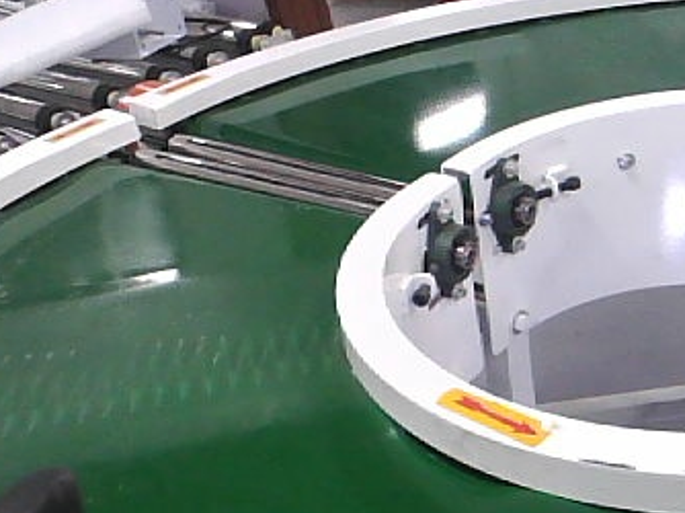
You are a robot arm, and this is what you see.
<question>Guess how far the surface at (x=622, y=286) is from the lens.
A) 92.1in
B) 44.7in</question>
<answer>B</answer>
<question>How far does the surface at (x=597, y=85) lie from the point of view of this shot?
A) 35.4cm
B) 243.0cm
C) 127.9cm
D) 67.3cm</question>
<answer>C</answer>
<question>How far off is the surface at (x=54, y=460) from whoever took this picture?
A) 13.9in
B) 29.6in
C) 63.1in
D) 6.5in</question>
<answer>B</answer>
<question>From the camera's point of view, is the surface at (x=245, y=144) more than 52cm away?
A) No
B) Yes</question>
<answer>B</answer>
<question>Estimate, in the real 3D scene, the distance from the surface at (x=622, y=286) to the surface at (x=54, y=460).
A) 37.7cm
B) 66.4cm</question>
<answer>B</answer>
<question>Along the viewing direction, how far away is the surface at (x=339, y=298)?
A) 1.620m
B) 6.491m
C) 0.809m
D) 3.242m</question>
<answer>C</answer>
